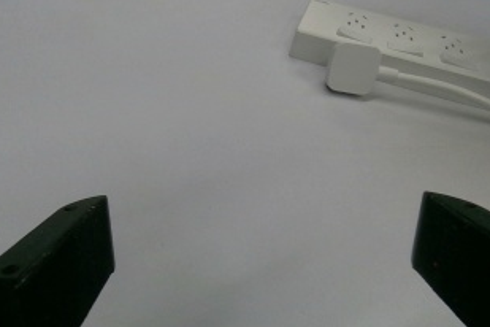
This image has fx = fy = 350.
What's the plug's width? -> I'd put it at 0.038 meters.
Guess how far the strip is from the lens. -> About 0.285 meters from the camera.
